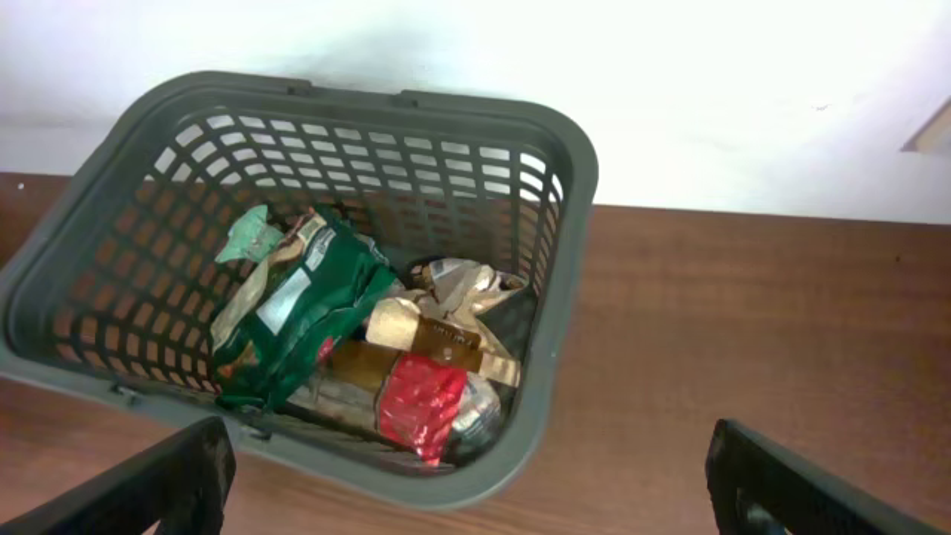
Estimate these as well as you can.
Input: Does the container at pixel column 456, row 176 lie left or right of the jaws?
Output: left
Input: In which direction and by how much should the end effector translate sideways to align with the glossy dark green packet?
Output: left 14.4 cm
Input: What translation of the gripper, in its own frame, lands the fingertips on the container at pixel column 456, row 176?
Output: left 1.7 cm, down 4.5 cm and forward 39.2 cm
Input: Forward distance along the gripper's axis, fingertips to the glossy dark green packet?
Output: 31.3 cm
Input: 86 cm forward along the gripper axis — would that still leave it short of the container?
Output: no
